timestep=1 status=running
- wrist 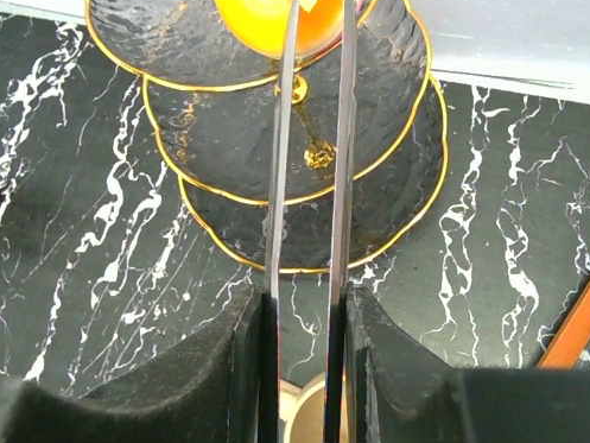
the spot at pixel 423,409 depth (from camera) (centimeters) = 4
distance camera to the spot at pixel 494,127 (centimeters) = 45
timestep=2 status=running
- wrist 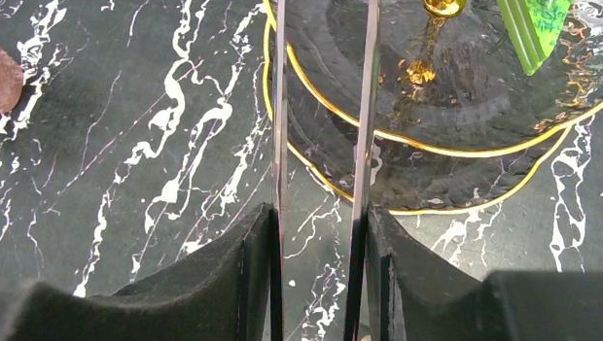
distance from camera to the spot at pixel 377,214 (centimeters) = 13
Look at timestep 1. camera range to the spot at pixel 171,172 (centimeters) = 51
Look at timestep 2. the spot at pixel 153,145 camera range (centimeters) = 36
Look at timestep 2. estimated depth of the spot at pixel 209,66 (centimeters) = 36
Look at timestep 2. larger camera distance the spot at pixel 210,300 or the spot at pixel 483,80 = spot at pixel 483,80
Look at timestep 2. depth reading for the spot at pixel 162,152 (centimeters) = 36
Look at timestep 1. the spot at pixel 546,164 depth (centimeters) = 43
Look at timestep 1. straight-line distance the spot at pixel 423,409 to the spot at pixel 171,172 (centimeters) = 49
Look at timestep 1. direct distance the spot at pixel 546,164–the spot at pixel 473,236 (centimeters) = 9
